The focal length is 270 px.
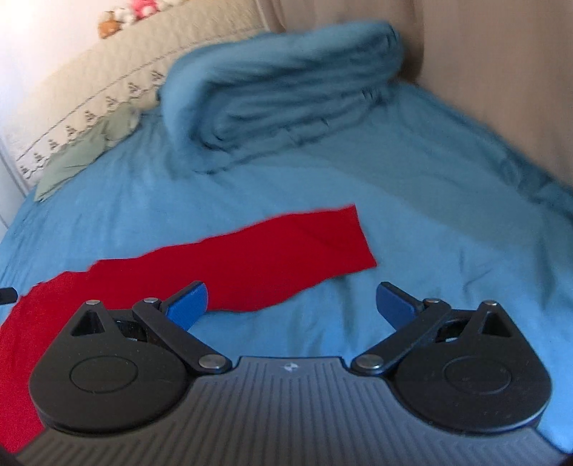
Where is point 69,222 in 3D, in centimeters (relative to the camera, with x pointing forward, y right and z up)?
(50.2, -55.7, 0.8)

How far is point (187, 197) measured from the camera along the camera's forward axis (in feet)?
1.33

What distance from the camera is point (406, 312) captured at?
9.4 centimetres

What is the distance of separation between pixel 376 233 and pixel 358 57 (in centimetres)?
35.4

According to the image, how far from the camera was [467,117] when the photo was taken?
342mm

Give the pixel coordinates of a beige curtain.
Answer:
(501, 72)

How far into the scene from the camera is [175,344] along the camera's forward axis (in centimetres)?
6.3

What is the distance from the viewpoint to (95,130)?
901 mm

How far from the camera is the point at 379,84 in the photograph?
1.521 ft

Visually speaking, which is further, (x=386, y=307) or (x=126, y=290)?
(x=126, y=290)

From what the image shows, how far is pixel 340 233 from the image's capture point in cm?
26.5

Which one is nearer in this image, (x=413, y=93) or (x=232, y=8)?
(x=413, y=93)

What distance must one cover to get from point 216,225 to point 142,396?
31.1 centimetres

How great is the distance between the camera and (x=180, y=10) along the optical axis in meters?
1.03

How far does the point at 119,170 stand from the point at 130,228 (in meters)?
0.37

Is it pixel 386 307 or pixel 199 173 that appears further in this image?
pixel 199 173

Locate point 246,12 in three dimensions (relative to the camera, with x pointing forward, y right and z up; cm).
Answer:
(116.5, -25.8, 123.2)

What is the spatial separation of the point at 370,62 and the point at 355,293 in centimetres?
43.1
